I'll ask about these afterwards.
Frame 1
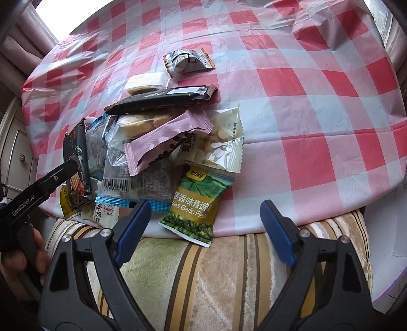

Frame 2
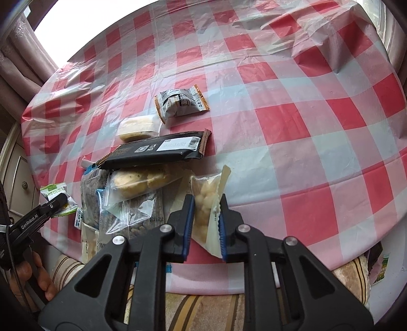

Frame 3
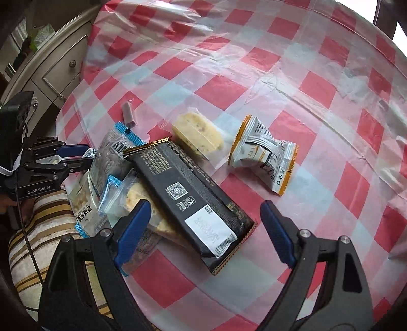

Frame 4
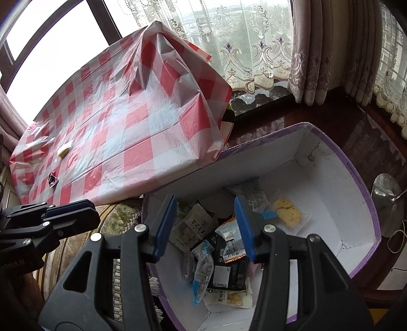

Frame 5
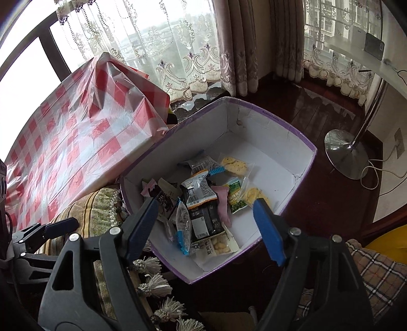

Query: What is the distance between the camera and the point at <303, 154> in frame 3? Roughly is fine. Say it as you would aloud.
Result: One hundred fifty-five millimetres
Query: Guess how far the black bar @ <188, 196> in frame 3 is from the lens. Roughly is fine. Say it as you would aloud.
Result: One hundred twenty-five millimetres
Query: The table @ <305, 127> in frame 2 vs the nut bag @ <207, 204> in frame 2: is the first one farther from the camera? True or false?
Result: True
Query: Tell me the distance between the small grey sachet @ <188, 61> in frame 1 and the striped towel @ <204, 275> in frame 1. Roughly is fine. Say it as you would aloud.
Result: Two hundred forty-two millimetres
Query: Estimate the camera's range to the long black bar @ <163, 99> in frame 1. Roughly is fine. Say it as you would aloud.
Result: One hundred forty-six millimetres
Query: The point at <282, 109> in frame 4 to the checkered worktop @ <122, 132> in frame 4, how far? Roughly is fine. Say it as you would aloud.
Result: One thousand seventy-three millimetres
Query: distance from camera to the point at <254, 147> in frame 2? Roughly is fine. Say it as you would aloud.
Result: One hundred sixty-three millimetres
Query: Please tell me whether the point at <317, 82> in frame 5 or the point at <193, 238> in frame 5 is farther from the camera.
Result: The point at <317, 82> in frame 5
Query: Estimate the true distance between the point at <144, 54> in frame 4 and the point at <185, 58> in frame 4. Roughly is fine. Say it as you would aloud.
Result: One hundred one millimetres
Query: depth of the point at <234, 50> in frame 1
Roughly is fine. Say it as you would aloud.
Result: Two hundred ten millimetres
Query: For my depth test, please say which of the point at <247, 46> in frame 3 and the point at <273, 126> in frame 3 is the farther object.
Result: The point at <247, 46> in frame 3
